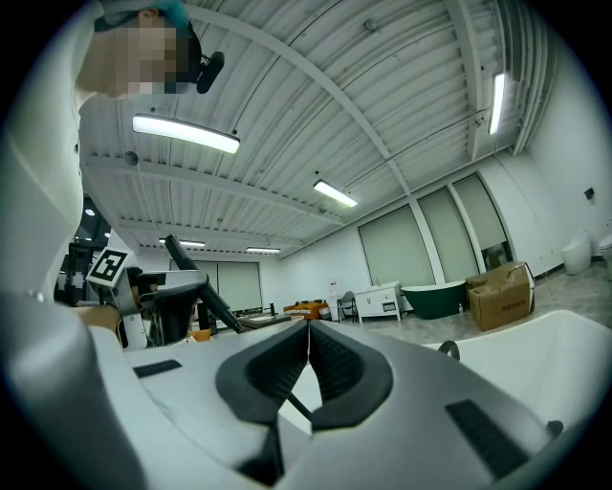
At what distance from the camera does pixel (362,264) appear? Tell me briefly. Around 3.9 m.
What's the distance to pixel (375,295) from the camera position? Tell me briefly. Somewhere near 3.0 m.
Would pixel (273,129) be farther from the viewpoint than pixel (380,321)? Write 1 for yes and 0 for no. 0
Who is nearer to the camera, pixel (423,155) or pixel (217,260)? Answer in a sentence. I'd say pixel (423,155).
